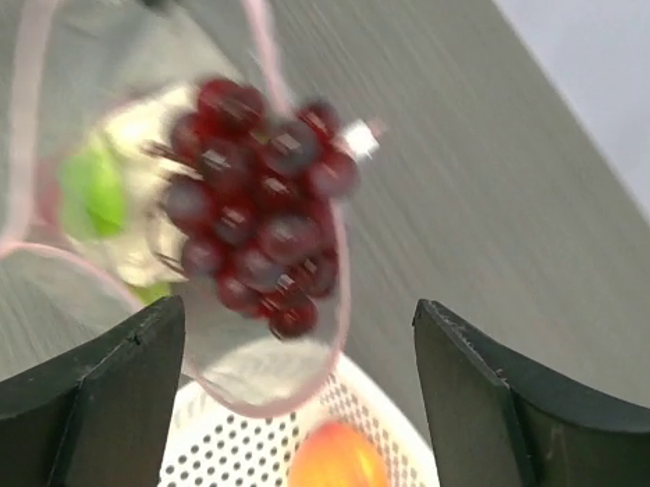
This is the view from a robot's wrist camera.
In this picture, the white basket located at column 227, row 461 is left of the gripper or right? From what I can see, left.
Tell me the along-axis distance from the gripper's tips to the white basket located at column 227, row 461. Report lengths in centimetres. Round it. That'd be 6 cm.
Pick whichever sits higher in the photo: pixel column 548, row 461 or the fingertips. The fingertips are higher in the photo.
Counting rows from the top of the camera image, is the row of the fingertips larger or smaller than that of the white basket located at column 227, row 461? The row number is smaller for the fingertips.
